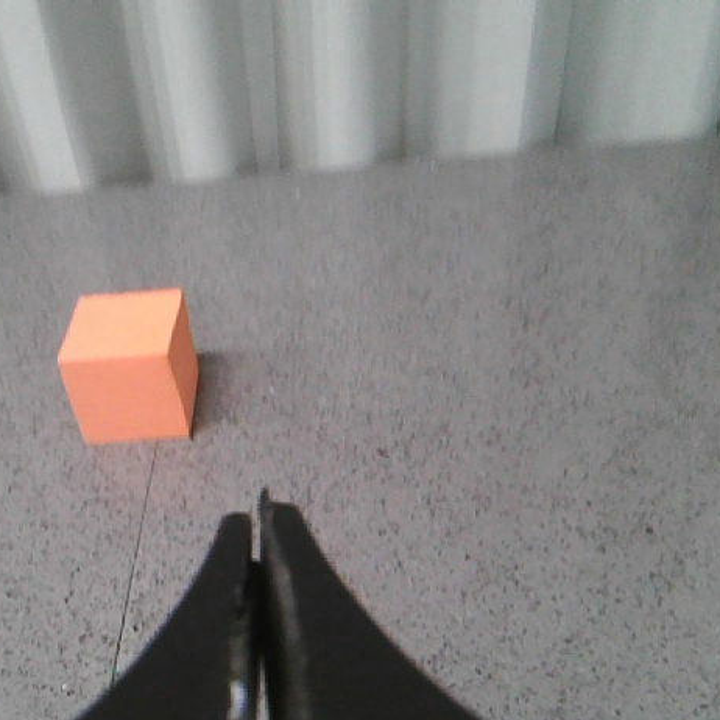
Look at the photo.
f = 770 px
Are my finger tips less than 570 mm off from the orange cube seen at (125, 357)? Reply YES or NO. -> YES.
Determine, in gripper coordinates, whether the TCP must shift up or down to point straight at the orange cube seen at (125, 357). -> Down.
